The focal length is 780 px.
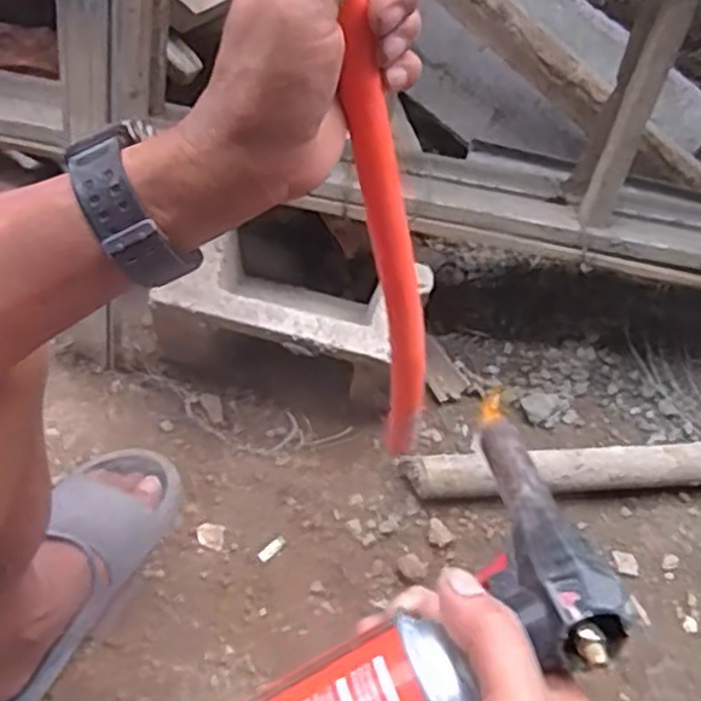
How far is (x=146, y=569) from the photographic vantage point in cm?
85.6

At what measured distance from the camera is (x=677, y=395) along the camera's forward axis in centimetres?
102.6

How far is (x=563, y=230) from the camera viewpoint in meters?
0.90

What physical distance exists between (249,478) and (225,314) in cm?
19.4

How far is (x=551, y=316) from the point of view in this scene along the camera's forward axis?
1.06m

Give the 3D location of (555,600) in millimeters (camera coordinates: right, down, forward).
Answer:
(82, 96, 324)

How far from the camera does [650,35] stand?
78.5 cm

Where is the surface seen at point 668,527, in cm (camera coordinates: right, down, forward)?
(37.4, 19.8, 94.0)

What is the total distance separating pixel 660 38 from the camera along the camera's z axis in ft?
2.58

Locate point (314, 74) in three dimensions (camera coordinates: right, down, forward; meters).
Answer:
(-0.013, -0.107, 0.287)

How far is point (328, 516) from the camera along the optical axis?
0.91m

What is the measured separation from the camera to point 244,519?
89.2 cm

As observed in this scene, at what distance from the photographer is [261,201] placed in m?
0.32

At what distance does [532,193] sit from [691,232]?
204 millimetres

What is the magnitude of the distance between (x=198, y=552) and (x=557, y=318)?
551 millimetres

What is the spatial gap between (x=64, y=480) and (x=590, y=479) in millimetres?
583
